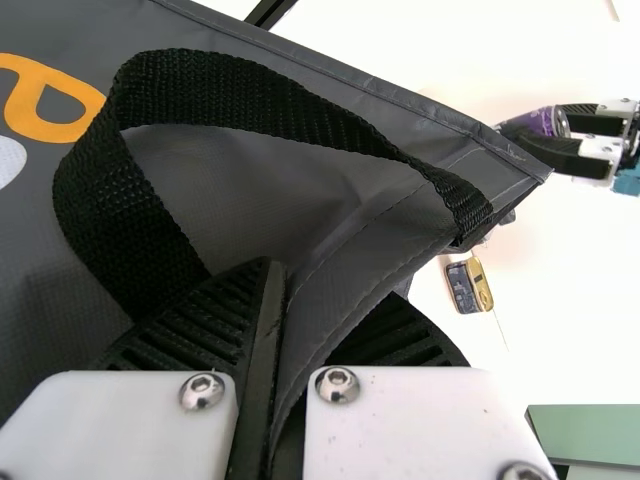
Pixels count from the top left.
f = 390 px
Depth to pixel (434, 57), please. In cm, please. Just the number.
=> 68.5
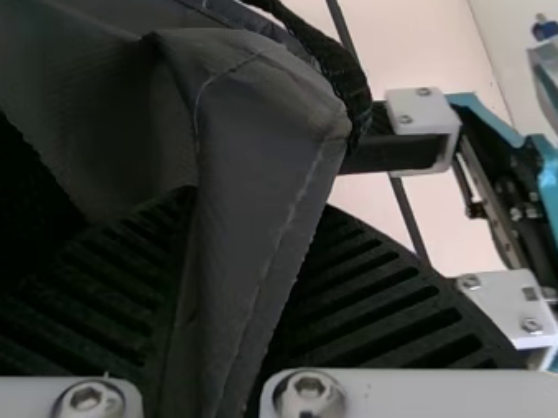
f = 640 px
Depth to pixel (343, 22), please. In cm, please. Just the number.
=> 60.1
